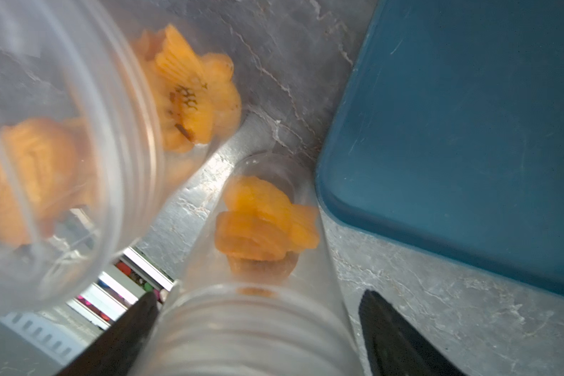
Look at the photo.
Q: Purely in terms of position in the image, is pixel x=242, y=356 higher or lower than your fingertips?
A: lower
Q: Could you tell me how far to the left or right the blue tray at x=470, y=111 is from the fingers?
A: right: 4.8 inches
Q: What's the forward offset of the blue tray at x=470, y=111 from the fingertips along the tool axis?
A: 3.0 inches
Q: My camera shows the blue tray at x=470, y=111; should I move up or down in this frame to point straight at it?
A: up
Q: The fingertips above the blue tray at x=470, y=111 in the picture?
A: no
